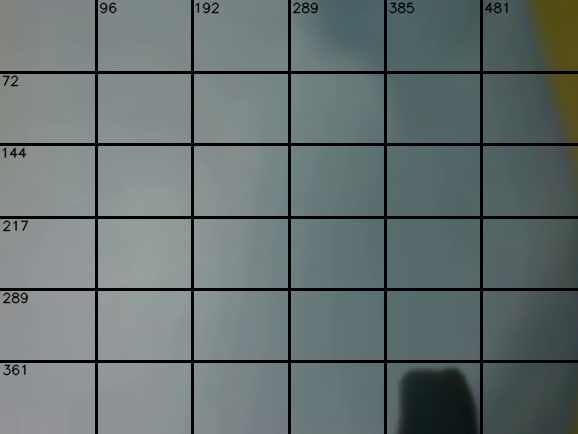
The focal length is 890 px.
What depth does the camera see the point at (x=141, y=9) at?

179 millimetres

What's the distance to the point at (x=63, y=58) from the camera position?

182 millimetres

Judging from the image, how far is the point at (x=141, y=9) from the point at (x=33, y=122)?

33 millimetres

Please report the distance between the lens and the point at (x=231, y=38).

181 millimetres

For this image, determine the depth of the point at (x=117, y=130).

186 millimetres

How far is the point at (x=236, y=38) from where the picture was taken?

181 millimetres

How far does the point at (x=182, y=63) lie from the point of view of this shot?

182 millimetres

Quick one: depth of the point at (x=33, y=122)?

186 millimetres

